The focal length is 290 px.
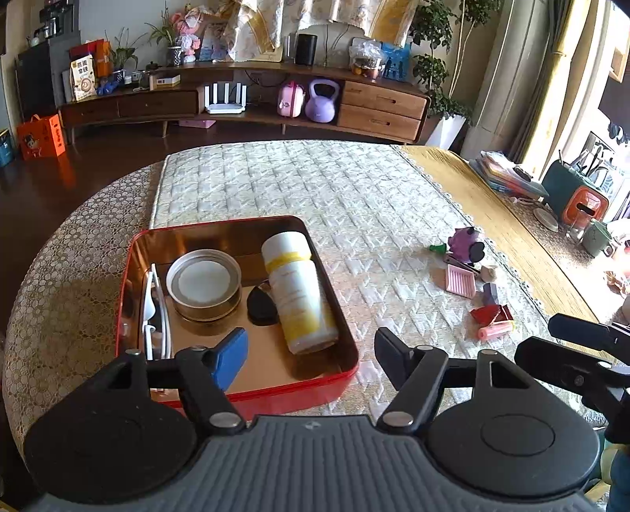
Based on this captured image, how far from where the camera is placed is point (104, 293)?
0.279m

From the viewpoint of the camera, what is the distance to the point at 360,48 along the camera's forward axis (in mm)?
1345

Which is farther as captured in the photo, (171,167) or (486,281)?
(171,167)

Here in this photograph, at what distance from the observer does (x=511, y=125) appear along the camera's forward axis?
53.93 inches

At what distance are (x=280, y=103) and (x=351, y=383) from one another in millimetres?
1628

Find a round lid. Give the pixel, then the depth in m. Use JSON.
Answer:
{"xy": [204, 282], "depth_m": 0.272}

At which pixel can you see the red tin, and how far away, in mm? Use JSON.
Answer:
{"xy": [335, 384], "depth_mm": 197}

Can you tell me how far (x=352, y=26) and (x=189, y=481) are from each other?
2037 millimetres

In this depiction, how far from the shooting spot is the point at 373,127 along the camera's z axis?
5.154 ft

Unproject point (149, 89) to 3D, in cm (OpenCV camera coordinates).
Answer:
(-96.9, -103.6, 135.1)

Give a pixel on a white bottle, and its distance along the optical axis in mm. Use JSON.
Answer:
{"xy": [295, 292], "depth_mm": 242}

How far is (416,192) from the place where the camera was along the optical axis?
513 mm

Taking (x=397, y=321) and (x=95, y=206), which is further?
(x=95, y=206)

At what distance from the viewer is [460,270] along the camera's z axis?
36.7 cm

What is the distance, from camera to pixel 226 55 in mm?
1433

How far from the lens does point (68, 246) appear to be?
0.315 meters

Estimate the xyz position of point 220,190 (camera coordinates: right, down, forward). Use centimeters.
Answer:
(-14.1, -11.3, 43.4)

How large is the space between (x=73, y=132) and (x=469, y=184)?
93.92 inches

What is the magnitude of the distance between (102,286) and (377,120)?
5.379 ft
